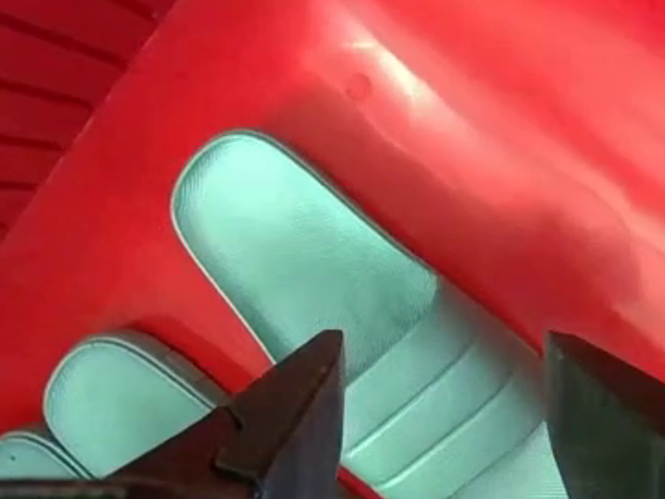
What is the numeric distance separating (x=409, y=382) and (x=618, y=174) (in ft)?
0.463

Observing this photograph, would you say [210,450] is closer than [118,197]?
Yes

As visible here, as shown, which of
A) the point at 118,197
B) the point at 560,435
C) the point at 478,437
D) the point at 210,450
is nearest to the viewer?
the point at 210,450

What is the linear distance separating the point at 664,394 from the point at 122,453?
31.7cm

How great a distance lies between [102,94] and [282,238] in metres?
0.140

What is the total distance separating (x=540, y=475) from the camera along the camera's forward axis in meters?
0.279

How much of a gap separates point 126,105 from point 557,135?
239 mm

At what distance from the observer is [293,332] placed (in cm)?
31.0

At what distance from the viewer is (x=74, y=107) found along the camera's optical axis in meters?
0.346

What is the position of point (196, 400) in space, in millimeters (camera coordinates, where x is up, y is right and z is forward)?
(-80, -71, 324)

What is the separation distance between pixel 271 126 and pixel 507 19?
13.4 cm

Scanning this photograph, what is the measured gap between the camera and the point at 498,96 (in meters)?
0.291

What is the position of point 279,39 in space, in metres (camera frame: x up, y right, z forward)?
(0.112, -0.028, 0.324)

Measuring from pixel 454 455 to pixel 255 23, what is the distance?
0.797 ft

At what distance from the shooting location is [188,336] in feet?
1.156

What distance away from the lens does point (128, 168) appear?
0.357 meters

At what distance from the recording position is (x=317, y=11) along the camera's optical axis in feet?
1.036

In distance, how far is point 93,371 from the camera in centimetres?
34.7

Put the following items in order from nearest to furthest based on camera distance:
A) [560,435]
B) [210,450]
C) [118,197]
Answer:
[210,450], [560,435], [118,197]

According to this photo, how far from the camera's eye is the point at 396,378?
25.6cm

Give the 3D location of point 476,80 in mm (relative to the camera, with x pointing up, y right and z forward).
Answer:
(85, 72, 293)

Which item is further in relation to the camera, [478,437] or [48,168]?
[48,168]

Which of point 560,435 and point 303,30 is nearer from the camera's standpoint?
point 560,435
